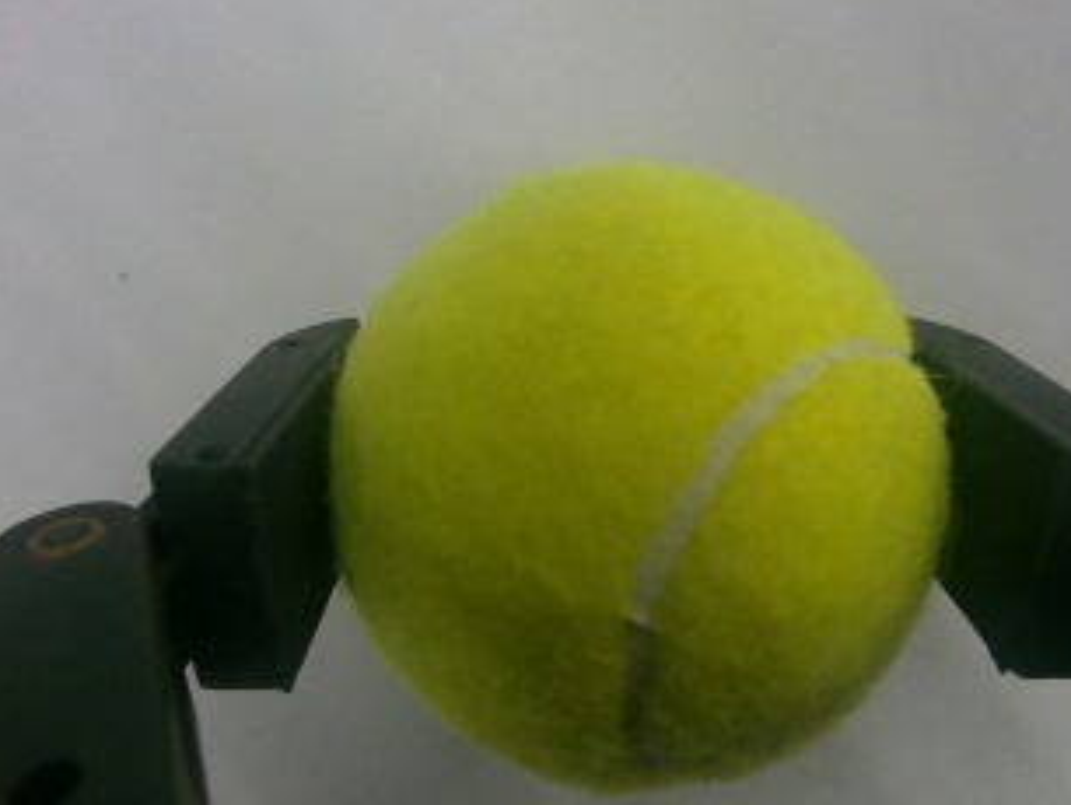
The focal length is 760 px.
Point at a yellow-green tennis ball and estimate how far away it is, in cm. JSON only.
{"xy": [642, 449], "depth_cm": 6.1}
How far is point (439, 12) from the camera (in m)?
0.118
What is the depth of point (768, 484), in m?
0.061
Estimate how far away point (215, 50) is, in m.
0.119
